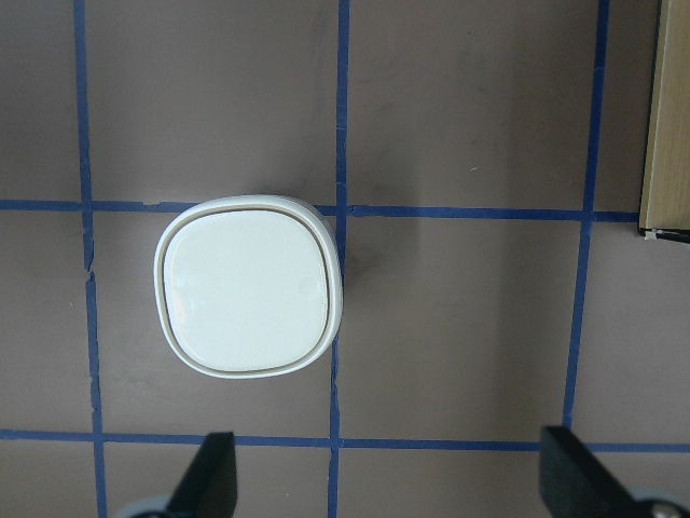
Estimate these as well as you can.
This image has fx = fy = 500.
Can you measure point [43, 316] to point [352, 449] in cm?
Approx. 33.8 centimeters.
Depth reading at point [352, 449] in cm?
Approx. 51.5 centimeters.
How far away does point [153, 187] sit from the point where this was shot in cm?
Approx. 47.5 centimeters.
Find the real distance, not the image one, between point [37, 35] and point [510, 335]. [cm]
Approx. 52.8 centimeters.
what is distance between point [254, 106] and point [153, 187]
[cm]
Approx. 12.4 centimeters.
